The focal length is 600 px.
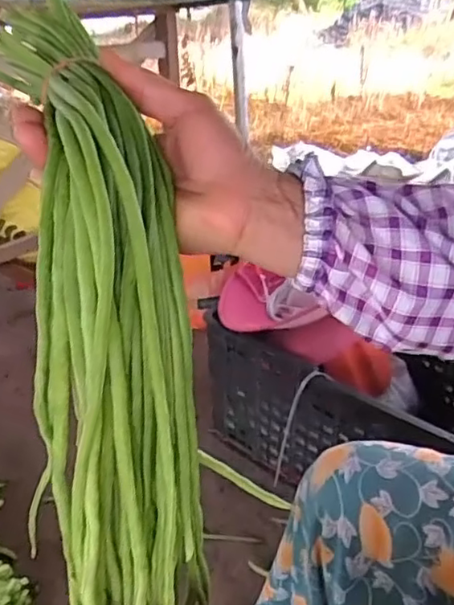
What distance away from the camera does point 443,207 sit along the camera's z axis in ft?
1.09

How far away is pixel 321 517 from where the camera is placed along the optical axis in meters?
0.46

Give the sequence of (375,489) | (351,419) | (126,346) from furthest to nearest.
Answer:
(351,419) → (375,489) → (126,346)

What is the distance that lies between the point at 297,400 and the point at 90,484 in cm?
66.7

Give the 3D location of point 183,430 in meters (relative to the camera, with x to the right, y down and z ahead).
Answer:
(-0.024, 0.069, 0.323)

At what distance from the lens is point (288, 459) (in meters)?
1.00

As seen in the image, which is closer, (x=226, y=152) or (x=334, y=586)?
(x=226, y=152)

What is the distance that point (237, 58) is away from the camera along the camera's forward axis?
2230mm

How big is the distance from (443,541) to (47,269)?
0.33 meters

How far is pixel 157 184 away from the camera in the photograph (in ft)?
1.01

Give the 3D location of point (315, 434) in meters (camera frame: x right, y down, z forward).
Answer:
(0.143, 0.214, 0.965)

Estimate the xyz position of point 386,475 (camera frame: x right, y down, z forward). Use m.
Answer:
(0.120, 0.130, 0.446)

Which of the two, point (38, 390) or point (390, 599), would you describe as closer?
point (38, 390)

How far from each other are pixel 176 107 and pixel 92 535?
22.8cm

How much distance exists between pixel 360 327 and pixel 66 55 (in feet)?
0.73

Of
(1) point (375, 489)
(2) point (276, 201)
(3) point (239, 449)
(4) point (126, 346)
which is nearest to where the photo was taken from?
(4) point (126, 346)

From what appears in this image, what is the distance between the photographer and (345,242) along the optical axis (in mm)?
320

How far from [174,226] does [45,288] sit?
7.5 centimetres

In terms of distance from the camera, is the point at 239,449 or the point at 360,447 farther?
the point at 239,449

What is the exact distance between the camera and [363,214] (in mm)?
322

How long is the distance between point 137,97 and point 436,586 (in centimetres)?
38.4

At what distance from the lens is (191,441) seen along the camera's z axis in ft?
1.08

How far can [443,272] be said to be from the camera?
0.32 m
